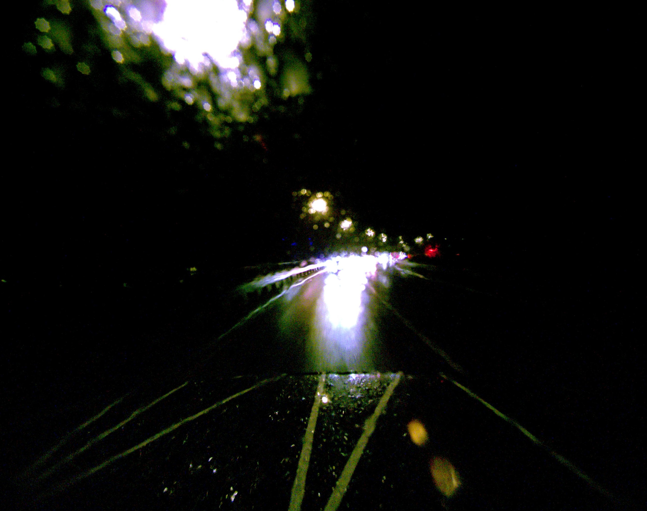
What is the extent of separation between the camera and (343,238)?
7923cm

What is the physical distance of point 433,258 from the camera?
2420cm

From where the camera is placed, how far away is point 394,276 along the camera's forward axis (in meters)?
17.1

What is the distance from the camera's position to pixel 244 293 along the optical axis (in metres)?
7.15

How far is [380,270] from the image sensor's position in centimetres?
2382

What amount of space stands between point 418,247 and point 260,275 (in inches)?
2774

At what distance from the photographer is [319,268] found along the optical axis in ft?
85.8

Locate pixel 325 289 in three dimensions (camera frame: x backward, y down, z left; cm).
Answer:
(-1162, 159, -4)

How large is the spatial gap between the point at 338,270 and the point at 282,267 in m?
5.43

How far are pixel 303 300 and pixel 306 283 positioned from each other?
507 centimetres

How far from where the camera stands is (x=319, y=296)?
9424 millimetres

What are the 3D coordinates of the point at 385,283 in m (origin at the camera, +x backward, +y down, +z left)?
(-13.25, 1.49, -3.53)

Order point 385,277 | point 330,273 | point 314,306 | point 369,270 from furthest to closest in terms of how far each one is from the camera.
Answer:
point 369,270 > point 330,273 > point 385,277 > point 314,306

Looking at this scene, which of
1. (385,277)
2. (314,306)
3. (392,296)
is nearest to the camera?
(314,306)

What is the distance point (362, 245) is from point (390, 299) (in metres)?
71.6

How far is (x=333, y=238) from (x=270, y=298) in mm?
69870

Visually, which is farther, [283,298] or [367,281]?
[367,281]

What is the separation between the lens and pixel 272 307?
7788 mm

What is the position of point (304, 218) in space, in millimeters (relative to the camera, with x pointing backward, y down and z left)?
(-32495, -5663, 2865)

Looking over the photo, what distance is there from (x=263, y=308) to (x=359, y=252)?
6983 centimetres

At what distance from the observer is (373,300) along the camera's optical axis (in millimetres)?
8348

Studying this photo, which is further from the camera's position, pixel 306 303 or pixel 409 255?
pixel 409 255

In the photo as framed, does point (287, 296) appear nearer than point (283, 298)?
No
